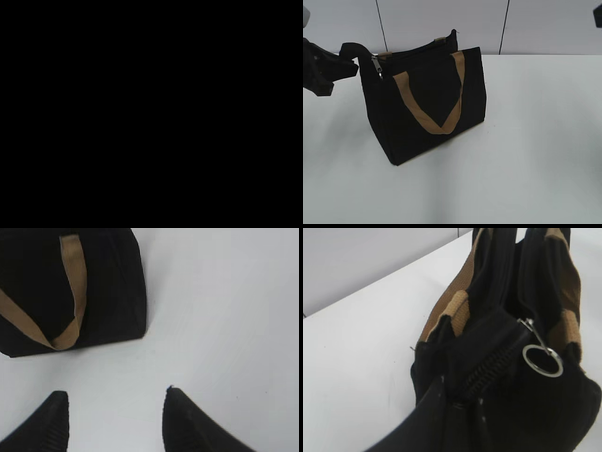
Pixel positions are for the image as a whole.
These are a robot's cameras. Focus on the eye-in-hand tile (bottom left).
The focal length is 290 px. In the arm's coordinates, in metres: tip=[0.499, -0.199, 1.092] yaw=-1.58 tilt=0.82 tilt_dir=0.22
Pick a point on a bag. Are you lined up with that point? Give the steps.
Bag: at (47, 275)
Spot straight below the gripper: (165, 449)
Offset right in the picture ≈ -0.121 m
Offset up in the picture ≈ 0.202 m
Picture right, in the arm's axes = (cos(yaw), sin(yaw)) = (cos(-1.58), sin(-1.58)) = (-0.009, -1.000)
Picture up, in the arm's axes = (-sin(yaw), cos(yaw)) = (1.000, -0.009)
Move = offset right × picture right + offset up × picture up = -0.121 × (-0.009, -1.000) + 0.202 × (1.000, -0.009) = (0.203, 0.119) m
Goal = tip + move = (0.499, -0.199) + (0.203, 0.119) = (0.702, -0.080) m
Length of the move = √(0.203² + 0.119²) = 0.235 m
Lined up (within 0.02 m)? 0.235 ≥ 0.02, so no
